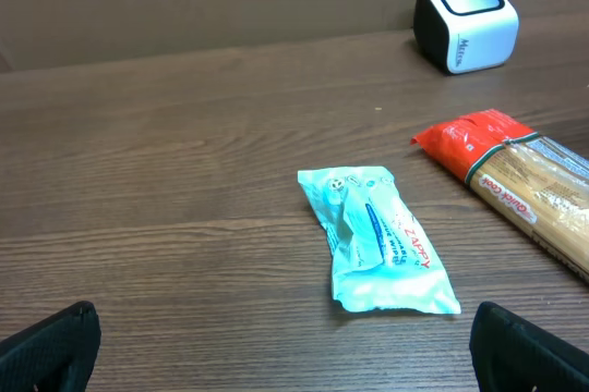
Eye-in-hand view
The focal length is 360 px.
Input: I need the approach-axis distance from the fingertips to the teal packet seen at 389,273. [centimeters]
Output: Roughly 11.8 centimeters ahead of the tips.
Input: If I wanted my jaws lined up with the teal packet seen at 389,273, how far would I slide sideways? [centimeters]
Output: 7.4 centimeters right, approximately.
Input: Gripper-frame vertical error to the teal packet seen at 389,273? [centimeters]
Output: It's 7.7 centimeters down in the gripper's frame.
